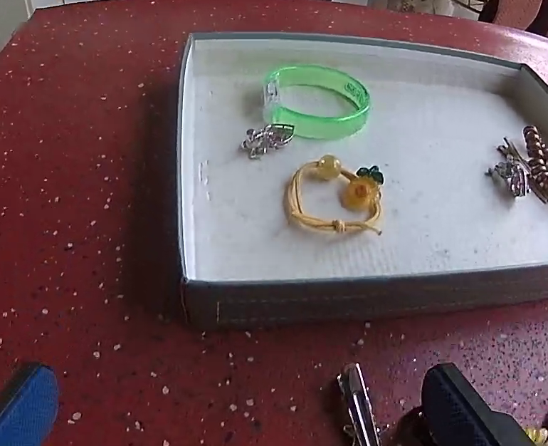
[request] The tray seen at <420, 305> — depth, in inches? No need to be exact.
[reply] 7 inches
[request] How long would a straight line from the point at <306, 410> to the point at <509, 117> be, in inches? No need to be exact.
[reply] 12 inches
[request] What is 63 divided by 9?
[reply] 7
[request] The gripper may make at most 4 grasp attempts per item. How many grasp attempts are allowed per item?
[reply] At most 4 grasp attempts are allowed per item.
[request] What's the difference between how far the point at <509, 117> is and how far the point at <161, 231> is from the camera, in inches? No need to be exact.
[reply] 4 inches
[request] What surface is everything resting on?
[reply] A speckled dark red surface
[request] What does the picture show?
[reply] A shallow open box with a white inside holds a green bracelet, a yellow cord bracelet and small silvery trinkets, on a speckled dark red surface.
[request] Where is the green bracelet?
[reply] In the open box
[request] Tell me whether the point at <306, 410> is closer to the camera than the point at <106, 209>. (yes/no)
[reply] yes
